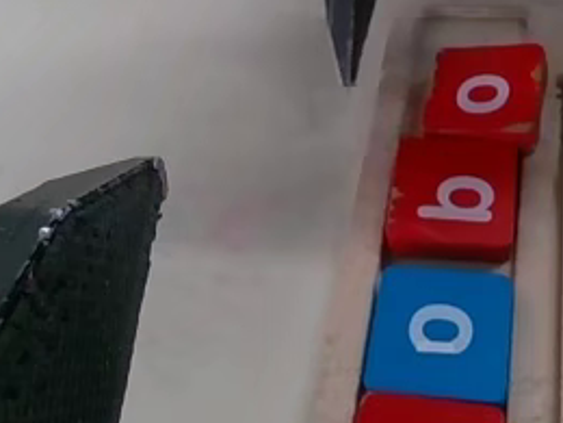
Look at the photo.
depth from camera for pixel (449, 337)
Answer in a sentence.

The distance from the camera to pixel (449, 337) is 18.9cm.

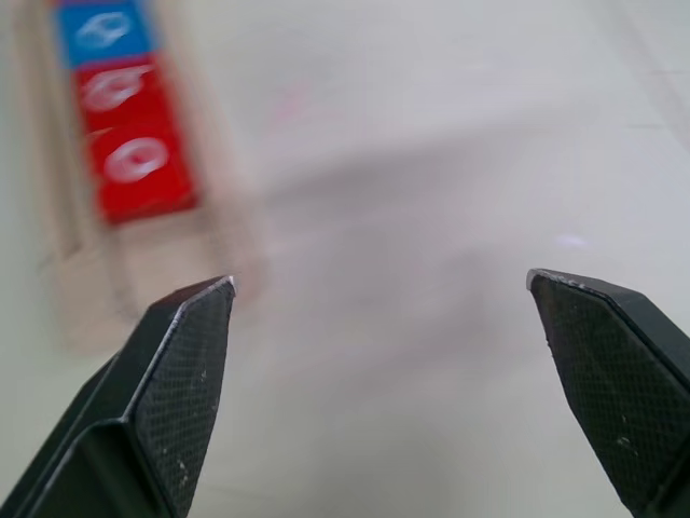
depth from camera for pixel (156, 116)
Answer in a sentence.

The distance from the camera to pixel (156, 116) is 14.5cm.

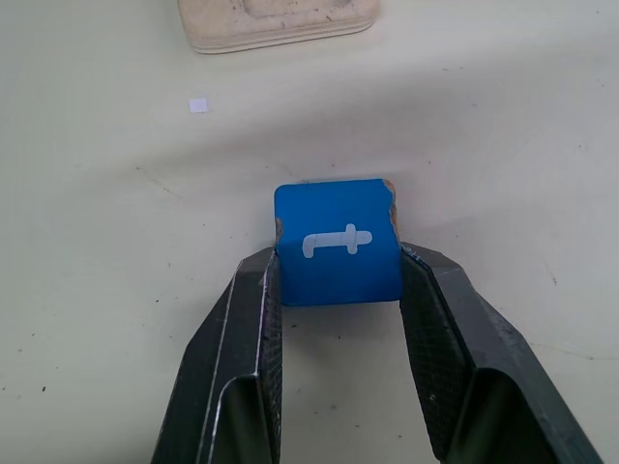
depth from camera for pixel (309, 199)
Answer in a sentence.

The distance from the camera to pixel (309, 199) is 10.2cm.

